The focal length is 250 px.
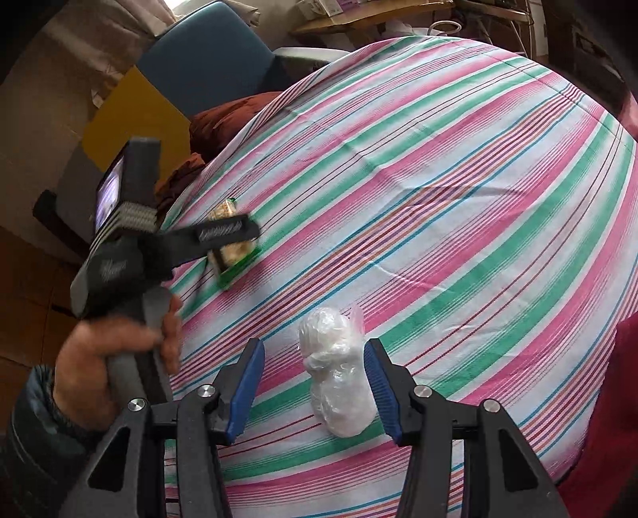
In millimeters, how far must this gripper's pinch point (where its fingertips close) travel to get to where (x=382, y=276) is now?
70

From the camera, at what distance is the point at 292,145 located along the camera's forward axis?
10.63 inches

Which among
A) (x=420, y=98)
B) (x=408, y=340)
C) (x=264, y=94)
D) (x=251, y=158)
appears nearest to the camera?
(x=408, y=340)

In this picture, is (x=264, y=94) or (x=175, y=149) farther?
(x=175, y=149)

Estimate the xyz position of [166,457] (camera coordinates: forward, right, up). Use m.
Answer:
(0.190, -0.171, -0.209)

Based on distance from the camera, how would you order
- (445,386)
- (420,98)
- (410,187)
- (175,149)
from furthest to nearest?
(175,149) > (420,98) > (410,187) > (445,386)

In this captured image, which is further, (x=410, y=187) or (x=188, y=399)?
(x=410, y=187)

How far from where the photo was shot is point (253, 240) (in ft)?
0.744

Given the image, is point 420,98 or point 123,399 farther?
point 420,98

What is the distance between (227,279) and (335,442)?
0.586ft

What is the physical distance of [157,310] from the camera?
0.462 ft

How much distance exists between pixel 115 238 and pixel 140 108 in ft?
2.829

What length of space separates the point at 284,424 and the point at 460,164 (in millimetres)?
249

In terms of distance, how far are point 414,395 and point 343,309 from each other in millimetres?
99

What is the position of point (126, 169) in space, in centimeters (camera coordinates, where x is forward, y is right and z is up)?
(10.2, -11.0, 6.4)

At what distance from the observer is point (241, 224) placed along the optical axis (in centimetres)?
17.0

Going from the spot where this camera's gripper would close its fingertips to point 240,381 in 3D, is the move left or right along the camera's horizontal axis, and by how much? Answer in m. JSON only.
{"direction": "left", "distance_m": 0.028}

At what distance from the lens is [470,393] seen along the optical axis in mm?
110

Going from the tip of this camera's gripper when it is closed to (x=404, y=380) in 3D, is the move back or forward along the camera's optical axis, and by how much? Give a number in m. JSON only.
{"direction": "back", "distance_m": 0.046}

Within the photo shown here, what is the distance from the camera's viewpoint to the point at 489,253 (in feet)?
0.436

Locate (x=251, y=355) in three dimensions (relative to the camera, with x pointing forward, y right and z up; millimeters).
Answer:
(100, -27, -33)

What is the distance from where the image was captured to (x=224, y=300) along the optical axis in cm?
22.8

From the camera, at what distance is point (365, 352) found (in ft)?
0.378

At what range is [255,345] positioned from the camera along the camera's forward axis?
4.24 inches

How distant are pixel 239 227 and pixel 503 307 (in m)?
0.186

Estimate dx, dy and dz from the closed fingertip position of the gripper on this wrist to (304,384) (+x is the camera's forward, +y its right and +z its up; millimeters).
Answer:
(32, -7, -38)
